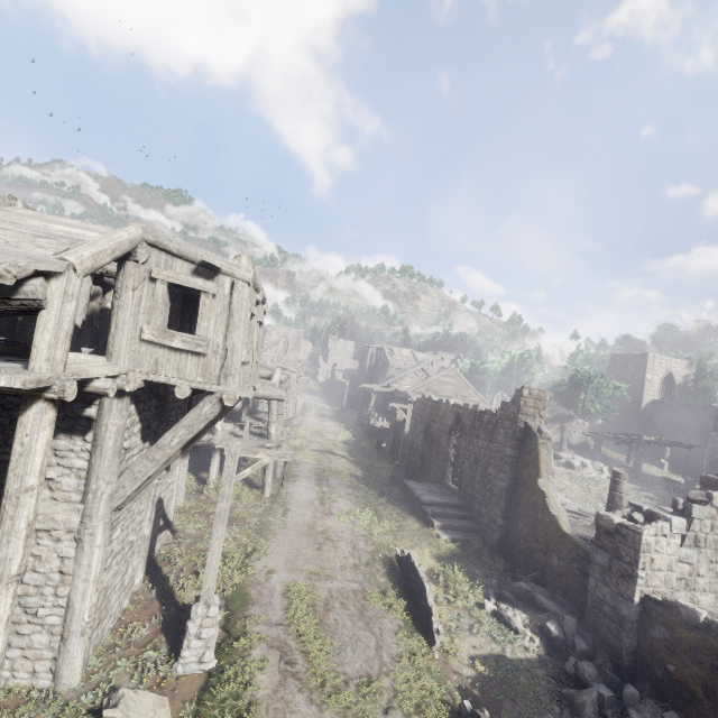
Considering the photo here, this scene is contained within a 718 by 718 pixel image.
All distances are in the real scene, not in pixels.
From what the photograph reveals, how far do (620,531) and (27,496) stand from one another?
13.0m

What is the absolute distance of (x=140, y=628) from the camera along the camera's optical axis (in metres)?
8.39

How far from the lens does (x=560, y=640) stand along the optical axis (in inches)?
389

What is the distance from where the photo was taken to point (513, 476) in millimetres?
14750

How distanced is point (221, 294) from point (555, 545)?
516 inches

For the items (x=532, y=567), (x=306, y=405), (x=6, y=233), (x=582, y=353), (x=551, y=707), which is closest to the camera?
(x=6, y=233)

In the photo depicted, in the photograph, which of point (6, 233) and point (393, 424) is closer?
point (6, 233)

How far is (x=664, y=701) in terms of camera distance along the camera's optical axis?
850cm

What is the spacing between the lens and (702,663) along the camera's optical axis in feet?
26.1

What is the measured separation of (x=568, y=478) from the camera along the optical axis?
83.8 feet

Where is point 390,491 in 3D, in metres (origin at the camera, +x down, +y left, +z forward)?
(7.37, -1.77, 19.89)

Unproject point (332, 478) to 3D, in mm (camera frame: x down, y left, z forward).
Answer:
(6635, 1464, 19938)

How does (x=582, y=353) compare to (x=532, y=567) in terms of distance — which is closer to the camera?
(x=532, y=567)

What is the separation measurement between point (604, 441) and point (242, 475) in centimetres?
4490

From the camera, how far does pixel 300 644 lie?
8.50 meters

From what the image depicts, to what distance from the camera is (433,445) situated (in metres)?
22.3

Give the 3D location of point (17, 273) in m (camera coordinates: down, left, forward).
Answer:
(-1.14, 4.52, 4.75)

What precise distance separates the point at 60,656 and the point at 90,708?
1.10 meters

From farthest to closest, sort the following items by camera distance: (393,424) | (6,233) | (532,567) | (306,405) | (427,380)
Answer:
(306,405) → (427,380) → (393,424) → (532,567) → (6,233)

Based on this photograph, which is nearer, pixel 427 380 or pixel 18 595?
pixel 18 595

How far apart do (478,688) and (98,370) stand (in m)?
10.7

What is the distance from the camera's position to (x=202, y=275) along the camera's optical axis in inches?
306

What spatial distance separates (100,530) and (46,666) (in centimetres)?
268
